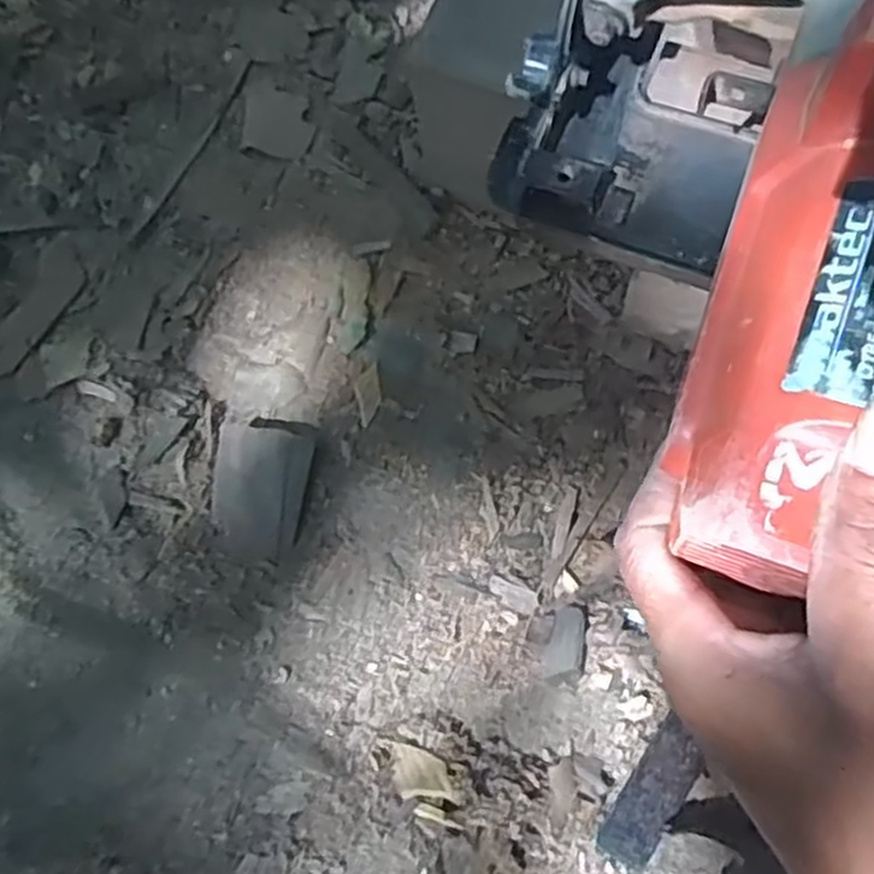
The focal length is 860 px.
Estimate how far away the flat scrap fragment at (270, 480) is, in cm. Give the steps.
Opposite edges: (264, 419), (264, 560)
Real size ~ 9.2 cm
Size in pixels = 560 - 419 = 141 px
Distance from the camera = focal length * real size / size in pixels = 860 * 9.2 / 141 = 56.1 cm
